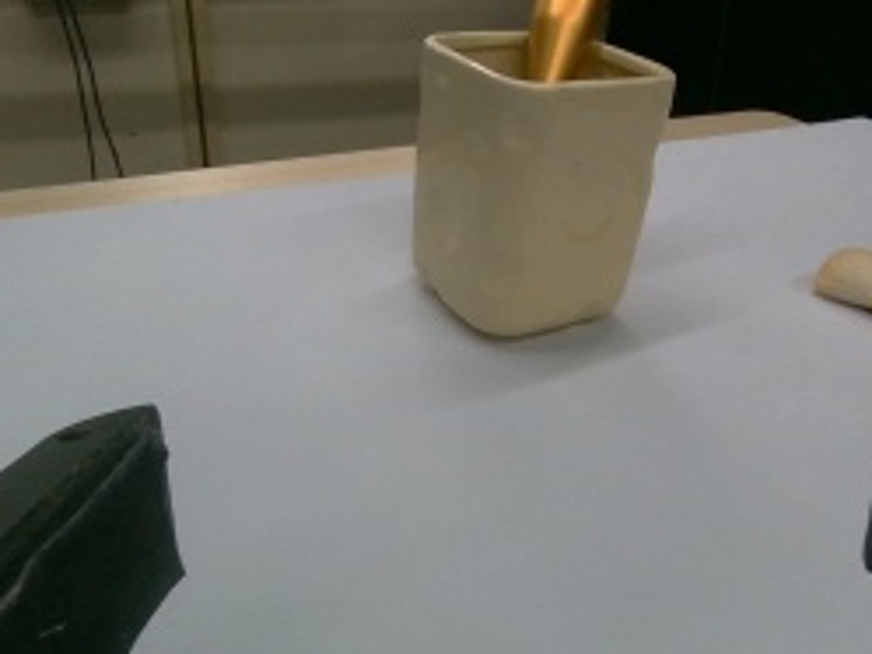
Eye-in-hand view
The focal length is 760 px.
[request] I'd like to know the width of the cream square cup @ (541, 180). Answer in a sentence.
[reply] The cream square cup @ (541, 180) is approximately 0.095 m in width.
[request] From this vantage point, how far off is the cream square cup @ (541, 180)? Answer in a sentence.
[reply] The cream square cup @ (541, 180) sits 0.279 m from the camera.
